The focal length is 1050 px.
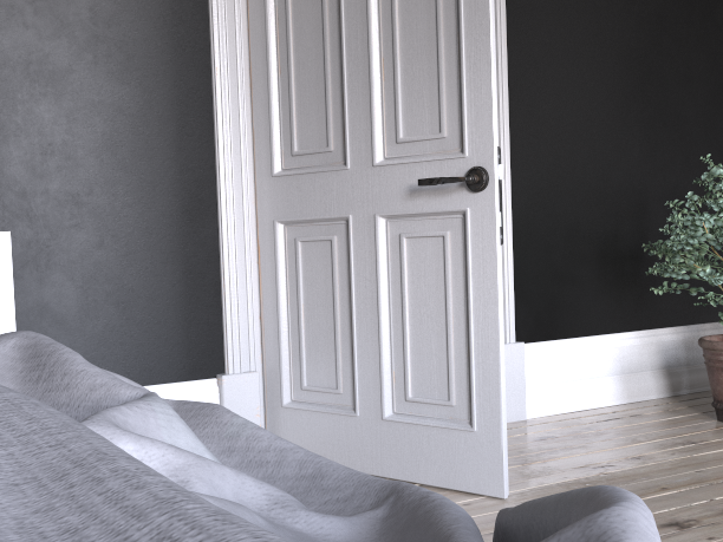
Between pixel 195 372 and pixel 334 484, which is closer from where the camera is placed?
pixel 334 484

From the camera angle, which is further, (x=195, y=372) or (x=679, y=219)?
(x=679, y=219)

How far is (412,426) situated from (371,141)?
961mm

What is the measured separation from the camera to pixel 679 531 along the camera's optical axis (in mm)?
2883

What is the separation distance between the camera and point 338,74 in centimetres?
364

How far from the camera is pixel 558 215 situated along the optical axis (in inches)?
188

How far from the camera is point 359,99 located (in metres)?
3.55

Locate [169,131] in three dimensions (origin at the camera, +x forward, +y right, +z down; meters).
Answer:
(3.73, -0.69, -0.50)

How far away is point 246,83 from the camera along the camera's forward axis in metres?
3.90

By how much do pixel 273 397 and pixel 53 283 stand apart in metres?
0.93

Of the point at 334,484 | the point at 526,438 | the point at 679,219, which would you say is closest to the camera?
the point at 334,484

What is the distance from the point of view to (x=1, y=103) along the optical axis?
340 centimetres

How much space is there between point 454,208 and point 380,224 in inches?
12.2

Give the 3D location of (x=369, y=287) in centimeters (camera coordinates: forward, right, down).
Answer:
(357, 2, 6)

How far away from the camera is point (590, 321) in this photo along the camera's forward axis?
16.0ft

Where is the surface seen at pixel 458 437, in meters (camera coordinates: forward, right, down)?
(3.35, 0.31, 0.53)

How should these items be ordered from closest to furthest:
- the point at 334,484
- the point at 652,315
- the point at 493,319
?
the point at 334,484, the point at 493,319, the point at 652,315

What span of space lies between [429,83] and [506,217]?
51.4 inches

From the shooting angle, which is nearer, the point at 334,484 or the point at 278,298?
the point at 334,484

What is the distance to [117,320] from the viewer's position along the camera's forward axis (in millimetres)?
3632

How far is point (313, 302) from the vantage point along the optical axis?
378 cm

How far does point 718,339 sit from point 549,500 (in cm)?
421

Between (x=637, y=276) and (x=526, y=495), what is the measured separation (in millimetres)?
2015
